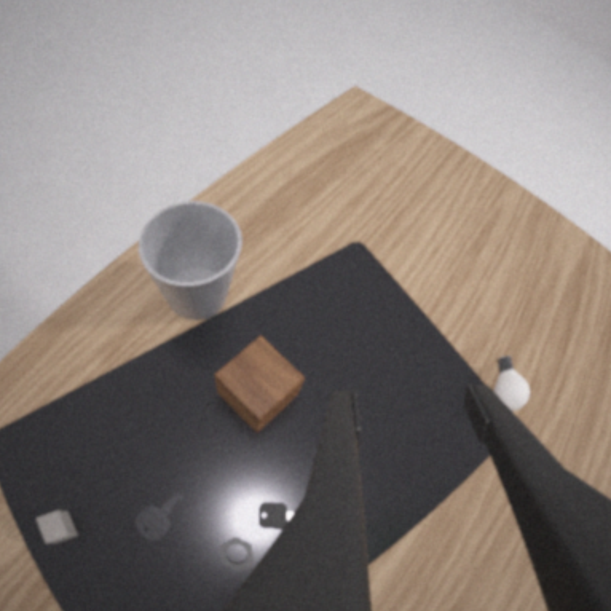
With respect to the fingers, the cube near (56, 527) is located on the left.
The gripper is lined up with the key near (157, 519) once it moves 164 millimetres left and 213 millimetres down.
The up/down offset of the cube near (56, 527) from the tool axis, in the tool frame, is 202 millimetres down.
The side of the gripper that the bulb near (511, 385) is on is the right.
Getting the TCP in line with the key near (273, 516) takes 68 millimetres left and 218 millimetres down.
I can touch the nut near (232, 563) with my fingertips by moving 98 millimetres left, 232 millimetres down and 83 millimetres forward.
